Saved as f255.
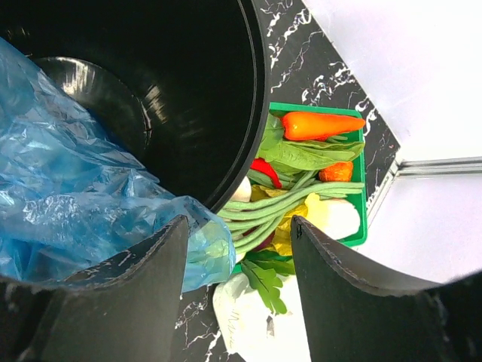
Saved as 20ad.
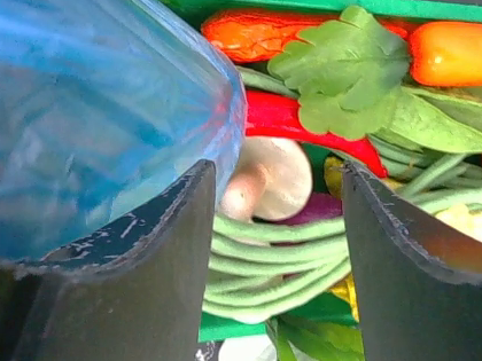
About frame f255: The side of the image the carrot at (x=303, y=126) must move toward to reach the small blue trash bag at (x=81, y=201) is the left.
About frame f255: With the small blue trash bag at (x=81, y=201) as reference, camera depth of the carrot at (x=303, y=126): farther.
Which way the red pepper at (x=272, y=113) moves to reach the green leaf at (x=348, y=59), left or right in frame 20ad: right.
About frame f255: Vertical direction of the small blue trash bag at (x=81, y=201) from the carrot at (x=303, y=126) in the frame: down
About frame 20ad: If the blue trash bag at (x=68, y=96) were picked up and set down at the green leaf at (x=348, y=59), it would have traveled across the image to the right.
